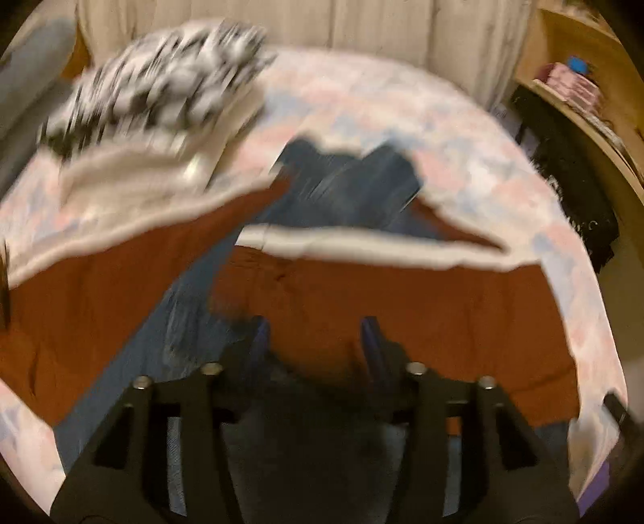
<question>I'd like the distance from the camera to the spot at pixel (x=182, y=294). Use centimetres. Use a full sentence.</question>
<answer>In camera coordinates, the spot at pixel (x=182, y=294) has a depth of 18.5 centimeters.</answer>
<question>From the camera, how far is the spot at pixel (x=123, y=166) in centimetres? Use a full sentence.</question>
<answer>In this image, the depth of the spot at pixel (x=123, y=166) is roughly 20.3 centimeters.</answer>
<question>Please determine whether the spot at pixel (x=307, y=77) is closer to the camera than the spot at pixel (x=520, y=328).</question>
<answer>no</answer>
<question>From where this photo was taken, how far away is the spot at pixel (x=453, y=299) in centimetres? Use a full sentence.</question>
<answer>In this image, the depth of the spot at pixel (x=453, y=299) is roughly 21.3 centimeters.</answer>
